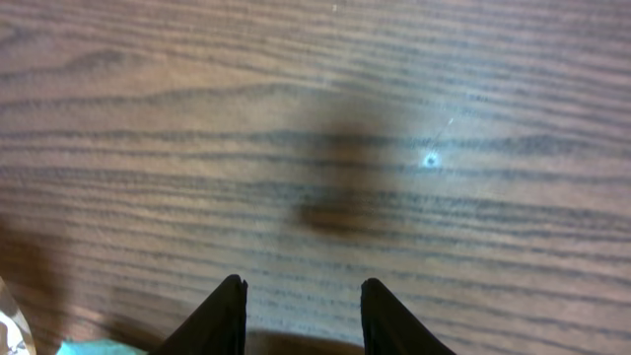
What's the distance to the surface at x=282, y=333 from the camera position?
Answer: 133 millimetres.
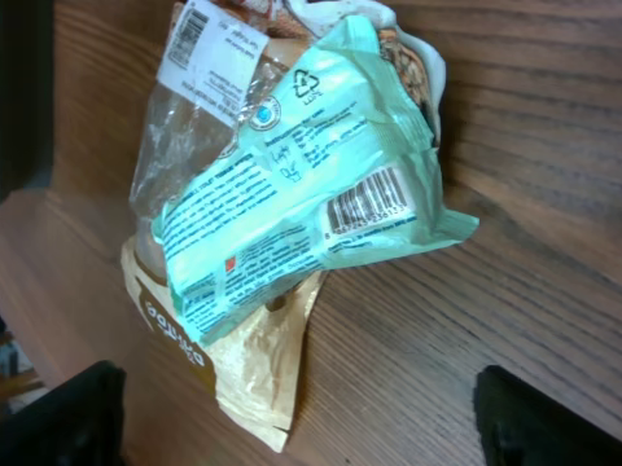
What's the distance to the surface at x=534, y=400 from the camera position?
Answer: 74 millimetres.
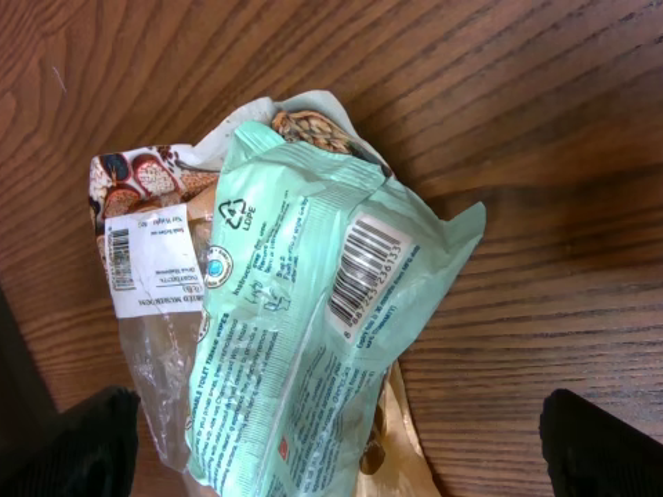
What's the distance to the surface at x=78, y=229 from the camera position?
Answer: 251 millimetres.
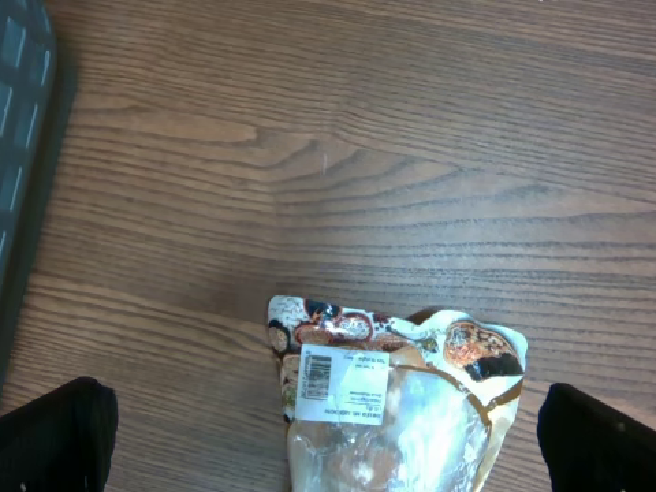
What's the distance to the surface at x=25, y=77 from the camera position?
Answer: 228 millimetres.
